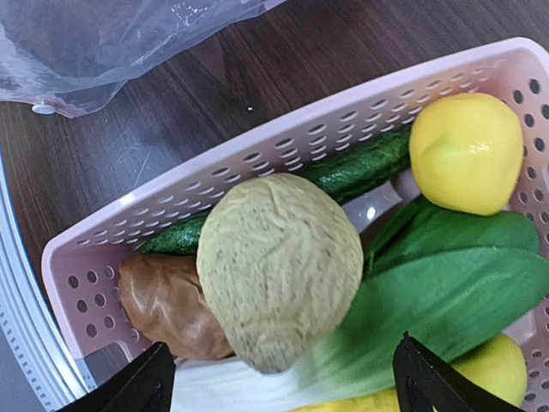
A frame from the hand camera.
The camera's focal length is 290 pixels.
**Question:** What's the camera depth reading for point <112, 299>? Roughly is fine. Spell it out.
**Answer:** Sixteen centimetres.

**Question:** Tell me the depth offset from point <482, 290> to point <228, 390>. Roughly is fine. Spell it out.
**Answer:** Three centimetres.

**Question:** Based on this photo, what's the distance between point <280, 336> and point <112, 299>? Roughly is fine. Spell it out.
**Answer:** Thirteen centimetres.

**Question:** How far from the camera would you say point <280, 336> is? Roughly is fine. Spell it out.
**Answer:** Nine centimetres.

